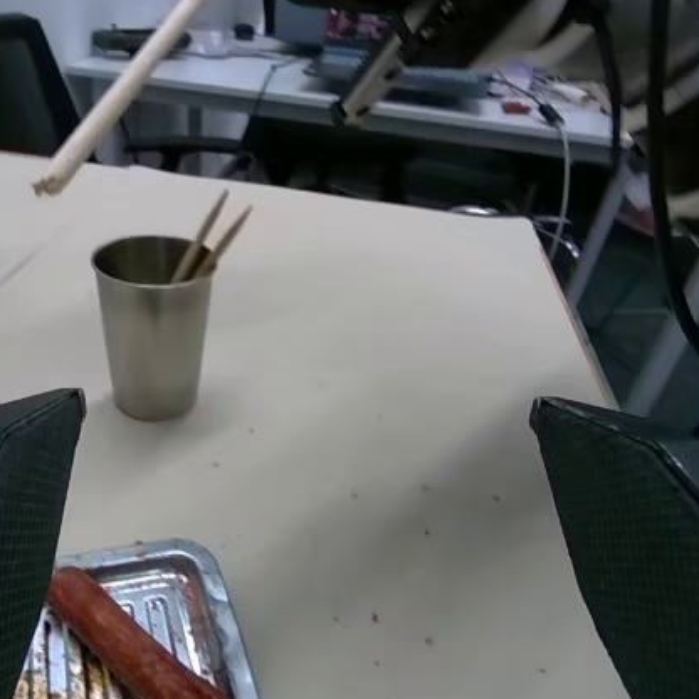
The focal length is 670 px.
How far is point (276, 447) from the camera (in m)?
0.350
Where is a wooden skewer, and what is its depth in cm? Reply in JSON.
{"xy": [183, 273], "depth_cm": 34.5}
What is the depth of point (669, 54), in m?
0.259
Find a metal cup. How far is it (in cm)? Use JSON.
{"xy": [153, 315], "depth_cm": 32.5}
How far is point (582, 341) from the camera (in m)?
0.478
